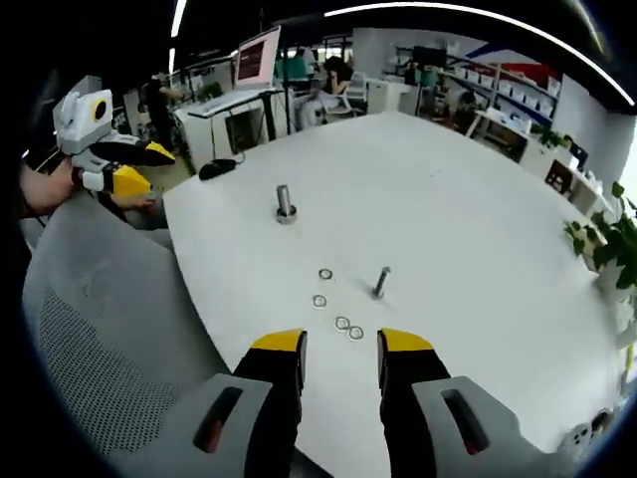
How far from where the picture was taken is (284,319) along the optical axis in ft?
0.780

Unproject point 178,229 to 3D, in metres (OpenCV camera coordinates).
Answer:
(-0.317, -0.019, 0.349)

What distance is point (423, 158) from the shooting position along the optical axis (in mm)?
548

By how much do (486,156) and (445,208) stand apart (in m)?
0.529

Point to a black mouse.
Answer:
(216, 170)

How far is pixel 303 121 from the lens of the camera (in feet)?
6.925

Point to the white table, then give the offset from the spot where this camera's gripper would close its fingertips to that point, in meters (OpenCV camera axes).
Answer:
[438,189], offset (0.233, -0.168, 0.307)

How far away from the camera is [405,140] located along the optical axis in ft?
2.123

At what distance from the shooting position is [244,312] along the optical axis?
24.2 centimetres

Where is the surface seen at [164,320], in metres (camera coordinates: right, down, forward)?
(-0.233, 0.113, 0.206)

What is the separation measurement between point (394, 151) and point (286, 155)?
12.45 inches

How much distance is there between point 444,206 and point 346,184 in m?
0.212

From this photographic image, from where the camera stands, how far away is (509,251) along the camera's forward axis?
0.305 meters

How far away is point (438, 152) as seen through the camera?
0.595 metres

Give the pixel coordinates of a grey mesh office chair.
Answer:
(108, 330)

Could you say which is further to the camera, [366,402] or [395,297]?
[395,297]

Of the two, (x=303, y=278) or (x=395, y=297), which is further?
(x=303, y=278)

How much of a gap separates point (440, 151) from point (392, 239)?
1.595ft

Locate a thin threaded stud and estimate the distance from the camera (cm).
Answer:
(381,281), 23.0 cm

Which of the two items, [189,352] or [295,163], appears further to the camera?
[295,163]

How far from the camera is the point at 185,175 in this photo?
6.743 ft
